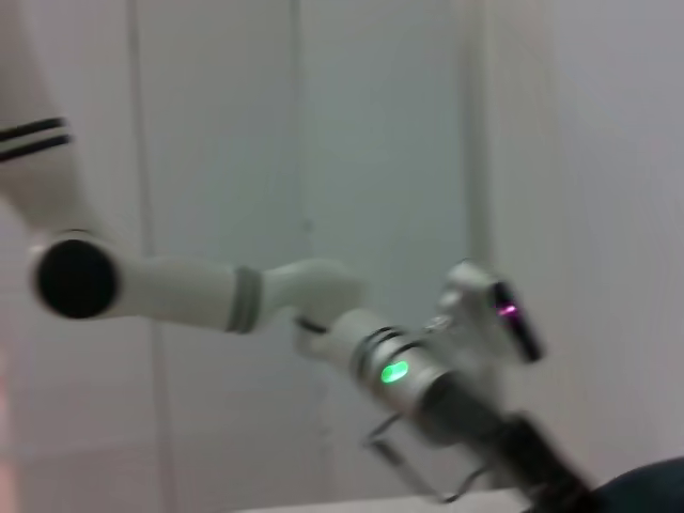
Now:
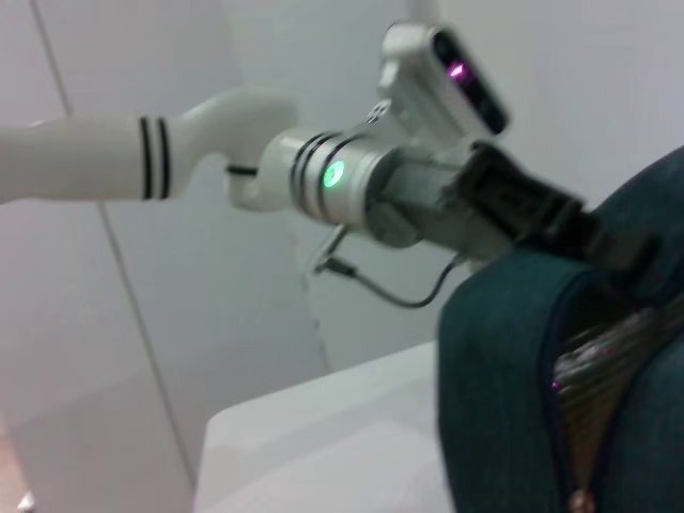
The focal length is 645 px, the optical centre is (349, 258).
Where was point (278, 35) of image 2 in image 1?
[355, 164]
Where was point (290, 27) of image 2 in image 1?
[367, 160]
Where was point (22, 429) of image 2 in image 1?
[22, 462]
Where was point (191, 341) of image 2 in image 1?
[201, 418]
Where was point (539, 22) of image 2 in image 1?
[590, 223]
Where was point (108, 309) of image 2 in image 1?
[134, 368]
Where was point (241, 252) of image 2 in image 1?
[270, 345]
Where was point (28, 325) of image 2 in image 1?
[58, 365]
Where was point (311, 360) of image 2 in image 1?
[308, 465]
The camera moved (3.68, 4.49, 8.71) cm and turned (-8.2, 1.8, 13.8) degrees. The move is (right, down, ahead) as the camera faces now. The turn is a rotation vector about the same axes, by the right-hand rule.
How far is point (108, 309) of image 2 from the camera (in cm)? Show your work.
In image 1: (134, 368)
Lens distortion: small
Corrected for the turn = (134, 368) rotated by (8.2, -1.8, -13.8) degrees = (137, 326)
Disparity in x = 137 − 108 = 29 px
Pixels from centre = 137 − 349 = -212 px
Depth = (focal length × move right − pixels from centre × move ahead) ÷ disparity = (645 × 3.68 − (-212) × 8.71) ÷ 29 = (2373.6 − (-1846.52)) ÷ 29 = 4220.12 ÷ 29 = 145.5 cm
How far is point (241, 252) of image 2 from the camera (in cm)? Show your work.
In image 1: (270, 345)
Lens distortion: small
Corrected for the turn = (270, 345) rotated by (8.2, -1.8, -13.8) degrees = (262, 272)
Disparity in x = 262 − 241 = 21 px
Pixels from centre = 262 − 349 = -87 px
Depth = (focal length × move right − pixels from centre × move ahead) ÷ disparity = (645 × 3.68 − (-87) × 8.71) ÷ 21 = (2373.6 − (-757.77)) ÷ 21 = 3131.37 ÷ 21 = 149.1 cm
